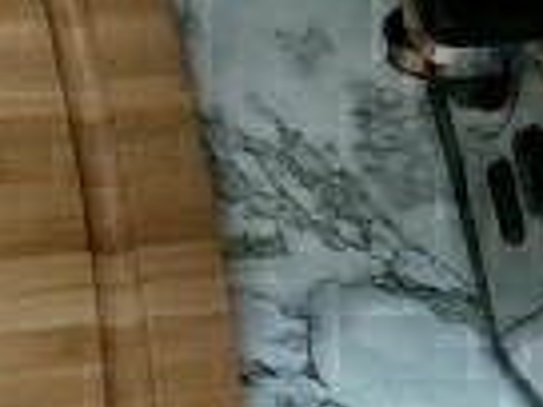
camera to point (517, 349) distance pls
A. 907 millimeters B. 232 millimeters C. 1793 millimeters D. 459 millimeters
B
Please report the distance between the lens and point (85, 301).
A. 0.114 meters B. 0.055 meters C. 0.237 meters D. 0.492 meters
C
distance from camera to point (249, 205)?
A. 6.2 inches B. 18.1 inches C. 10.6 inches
C
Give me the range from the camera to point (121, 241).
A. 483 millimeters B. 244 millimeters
B
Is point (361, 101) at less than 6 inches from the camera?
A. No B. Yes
A
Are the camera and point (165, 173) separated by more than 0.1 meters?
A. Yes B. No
A
